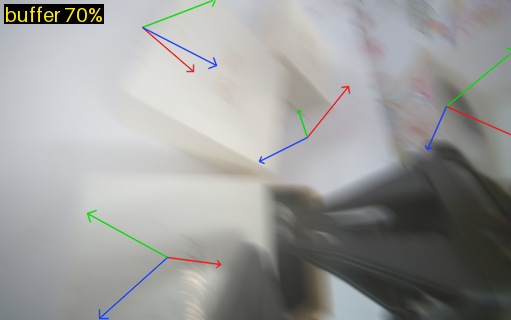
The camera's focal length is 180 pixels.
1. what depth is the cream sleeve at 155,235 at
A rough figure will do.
0.07 metres
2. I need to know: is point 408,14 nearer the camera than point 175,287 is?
nope
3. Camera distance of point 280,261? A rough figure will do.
0.13 metres
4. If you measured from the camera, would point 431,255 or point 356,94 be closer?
point 431,255
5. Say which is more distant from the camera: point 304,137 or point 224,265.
point 304,137
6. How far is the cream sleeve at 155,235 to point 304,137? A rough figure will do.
0.19 metres
